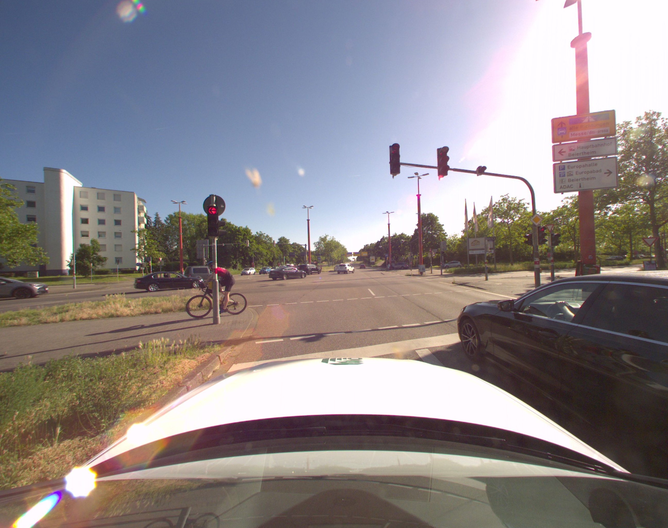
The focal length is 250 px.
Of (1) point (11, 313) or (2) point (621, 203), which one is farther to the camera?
(2) point (621, 203)

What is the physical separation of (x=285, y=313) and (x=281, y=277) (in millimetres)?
18406

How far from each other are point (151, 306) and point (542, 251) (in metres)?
93.8

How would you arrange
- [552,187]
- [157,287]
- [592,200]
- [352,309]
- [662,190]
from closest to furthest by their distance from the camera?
1. [352,309]
2. [552,187]
3. [157,287]
4. [662,190]
5. [592,200]

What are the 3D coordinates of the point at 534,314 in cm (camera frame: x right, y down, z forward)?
(215, 56, 274)

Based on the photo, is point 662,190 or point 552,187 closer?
point 552,187

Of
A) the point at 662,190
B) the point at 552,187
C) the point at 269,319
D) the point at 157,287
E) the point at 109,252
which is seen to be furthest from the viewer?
the point at 109,252

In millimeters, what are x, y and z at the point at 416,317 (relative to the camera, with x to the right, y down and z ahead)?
(2215, 1538, 7077)

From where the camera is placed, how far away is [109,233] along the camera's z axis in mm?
54757

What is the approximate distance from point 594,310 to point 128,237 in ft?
242

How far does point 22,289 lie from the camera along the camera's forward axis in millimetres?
16469

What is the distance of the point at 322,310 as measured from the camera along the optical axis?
8652 millimetres

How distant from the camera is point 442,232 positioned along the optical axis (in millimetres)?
67798

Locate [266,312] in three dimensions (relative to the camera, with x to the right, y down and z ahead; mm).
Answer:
(-2419, 1665, 8408)

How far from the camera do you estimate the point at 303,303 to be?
10061 mm

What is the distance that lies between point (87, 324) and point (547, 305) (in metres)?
10.8

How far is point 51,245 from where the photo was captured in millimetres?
47386

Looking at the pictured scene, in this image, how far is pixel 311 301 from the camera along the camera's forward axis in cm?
1071

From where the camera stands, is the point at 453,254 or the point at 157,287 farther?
the point at 453,254

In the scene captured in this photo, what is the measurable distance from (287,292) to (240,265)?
6227 cm

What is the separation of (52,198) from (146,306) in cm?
6234

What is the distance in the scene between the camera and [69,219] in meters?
50.1

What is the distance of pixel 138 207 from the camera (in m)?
60.0
